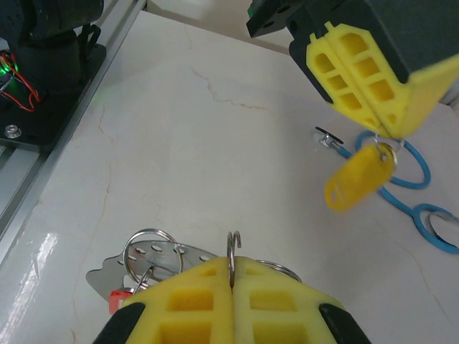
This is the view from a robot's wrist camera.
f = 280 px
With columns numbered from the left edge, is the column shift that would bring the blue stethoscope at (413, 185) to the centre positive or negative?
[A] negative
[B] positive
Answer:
A
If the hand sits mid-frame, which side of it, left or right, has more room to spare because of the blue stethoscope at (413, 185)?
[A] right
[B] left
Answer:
B
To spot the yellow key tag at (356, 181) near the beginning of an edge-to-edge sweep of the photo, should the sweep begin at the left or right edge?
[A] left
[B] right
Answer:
B
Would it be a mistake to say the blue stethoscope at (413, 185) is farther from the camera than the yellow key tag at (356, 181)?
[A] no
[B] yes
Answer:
A
